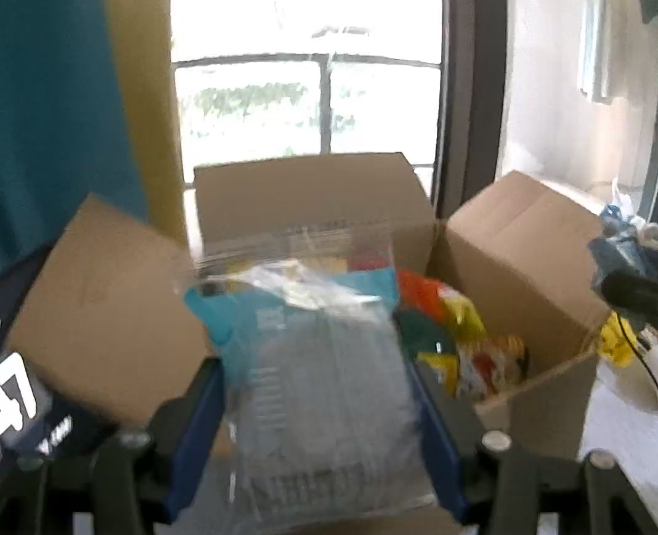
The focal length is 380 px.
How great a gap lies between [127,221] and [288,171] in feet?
0.63

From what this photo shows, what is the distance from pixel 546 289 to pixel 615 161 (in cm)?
124.3

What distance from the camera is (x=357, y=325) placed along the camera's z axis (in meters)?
0.10

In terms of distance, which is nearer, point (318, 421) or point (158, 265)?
point (318, 421)

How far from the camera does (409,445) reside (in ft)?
0.30

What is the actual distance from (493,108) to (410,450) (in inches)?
18.77

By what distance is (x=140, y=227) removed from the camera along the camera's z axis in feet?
0.93

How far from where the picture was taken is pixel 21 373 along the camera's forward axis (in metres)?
0.22

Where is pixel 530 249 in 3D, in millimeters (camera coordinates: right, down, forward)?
(195, -18, 327)

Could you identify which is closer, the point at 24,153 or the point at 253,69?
the point at 24,153

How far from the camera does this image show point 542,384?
0.20 m

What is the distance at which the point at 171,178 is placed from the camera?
32.3 cm

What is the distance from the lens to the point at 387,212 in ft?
1.35

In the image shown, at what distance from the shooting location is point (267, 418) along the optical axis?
0.306ft

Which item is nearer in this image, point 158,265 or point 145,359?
point 145,359

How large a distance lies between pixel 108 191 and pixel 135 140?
0.157 ft

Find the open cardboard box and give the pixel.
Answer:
(531,276)

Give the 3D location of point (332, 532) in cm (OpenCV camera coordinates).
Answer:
(0.3, 13.8, 16.1)
